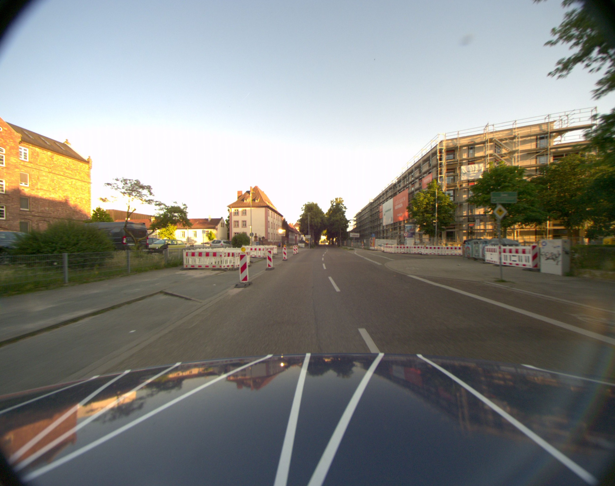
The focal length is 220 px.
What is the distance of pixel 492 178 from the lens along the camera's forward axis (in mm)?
17627

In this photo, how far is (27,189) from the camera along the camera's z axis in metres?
33.8

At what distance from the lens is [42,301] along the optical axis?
622 cm

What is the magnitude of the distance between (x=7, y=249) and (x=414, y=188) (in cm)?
4904

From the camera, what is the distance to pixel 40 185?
3539cm

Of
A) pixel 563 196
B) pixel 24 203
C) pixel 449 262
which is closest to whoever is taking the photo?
pixel 449 262

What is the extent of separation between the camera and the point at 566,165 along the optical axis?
22.3 m

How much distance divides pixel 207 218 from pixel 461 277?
222 ft

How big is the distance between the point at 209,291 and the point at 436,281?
8692 millimetres

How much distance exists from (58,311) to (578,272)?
16.8 metres

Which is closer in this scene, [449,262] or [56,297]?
[56,297]

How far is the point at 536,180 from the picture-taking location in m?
25.1

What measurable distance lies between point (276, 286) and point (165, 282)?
4765 mm

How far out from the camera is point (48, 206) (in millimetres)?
36369

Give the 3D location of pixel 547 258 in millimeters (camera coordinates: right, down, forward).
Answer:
(9972, 554, 9029)

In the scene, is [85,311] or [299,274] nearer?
[85,311]

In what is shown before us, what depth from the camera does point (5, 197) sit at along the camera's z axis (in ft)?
102

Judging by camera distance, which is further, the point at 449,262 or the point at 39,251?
the point at 449,262

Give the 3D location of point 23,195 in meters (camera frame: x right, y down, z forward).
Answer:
(-44.16, -7.68, 33.46)

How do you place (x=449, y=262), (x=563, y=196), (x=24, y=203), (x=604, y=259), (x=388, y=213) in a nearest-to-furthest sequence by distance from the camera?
(x=604, y=259) → (x=449, y=262) → (x=563, y=196) → (x=24, y=203) → (x=388, y=213)

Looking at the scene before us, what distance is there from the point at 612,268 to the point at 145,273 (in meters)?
19.4

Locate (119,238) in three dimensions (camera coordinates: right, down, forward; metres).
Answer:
(-12.93, -0.50, 14.76)

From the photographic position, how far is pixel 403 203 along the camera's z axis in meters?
45.4
